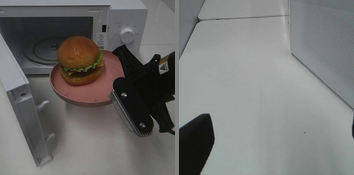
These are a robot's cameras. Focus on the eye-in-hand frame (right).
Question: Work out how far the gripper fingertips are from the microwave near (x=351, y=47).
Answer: About 10.5 inches.

